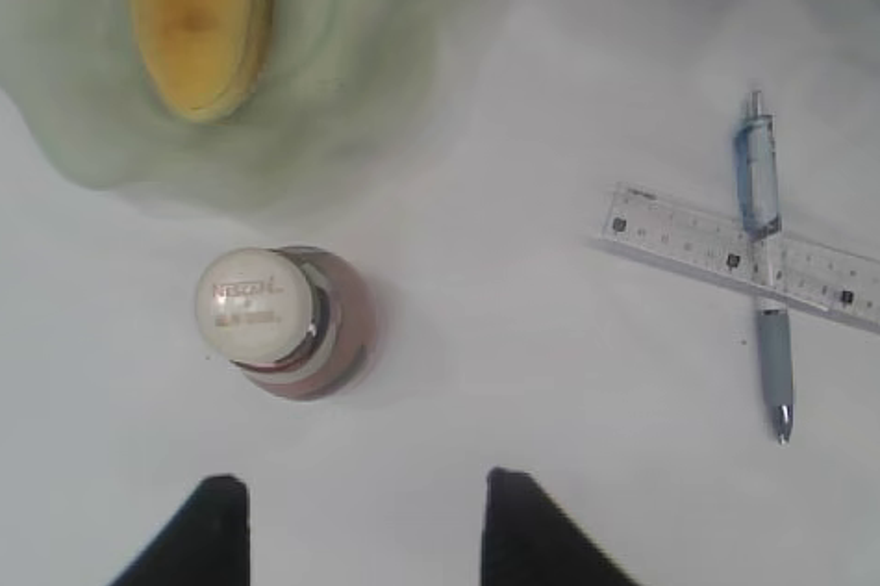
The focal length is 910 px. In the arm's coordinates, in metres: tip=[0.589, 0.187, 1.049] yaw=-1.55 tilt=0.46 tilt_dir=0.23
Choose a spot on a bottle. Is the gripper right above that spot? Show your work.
Bottle: pixel (286, 312)
Going straight down, the gripper lands at: (420, 424)
Gap right in the picture ≈ -0.032 m
Gap up in the picture ≈ 0.039 m
Picture right, in the arm's axes = (cos(yaw), sin(yaw)) = (cos(-1.55), sin(-1.55)) = (0.021, -1.000)
Picture up, in the arm's axes = (-sin(yaw), cos(yaw)) = (1.000, 0.021)
Move = gap right * picture right + gap up * picture up = -0.032 * (0.021, -1.000) + 0.039 * (1.000, 0.021) = (0.038, 0.033) m
Goal = tip + move = (0.589, 0.187) + (0.038, 0.033) = (0.627, 0.220) m
Length of the move = sqrt(0.038^2 + 0.033^2) = 0.050 m
Lined up (within 0.02 m)? 0.050 >= 0.02, so no
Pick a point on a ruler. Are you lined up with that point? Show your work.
Ruler: pixel (858, 292)
Going straight down, the gripper lands at: (420, 424)
Gap right in the picture ≈ 0.184 m
Gap up in the picture ≈ 0.058 m
Picture right, in the arm's axes = (cos(yaw), sin(yaw)) = (cos(-1.55), sin(-1.55)) = (0.021, -1.000)
Picture up, in the arm's axes = (-sin(yaw), cos(yaw)) = (1.000, 0.021)
Move = gap right * picture right + gap up * picture up = 0.184 * (0.021, -1.000) + 0.058 * (1.000, 0.021) = (0.062, -0.183) m
Goal = tip + move = (0.589, 0.187) + (0.062, -0.183) = (0.651, 0.004) m
Length of the move = sqrt(0.062^2 + (-0.183)^2) = 0.193 m
Lined up (within 0.02 m)? 0.193 >= 0.02, so no
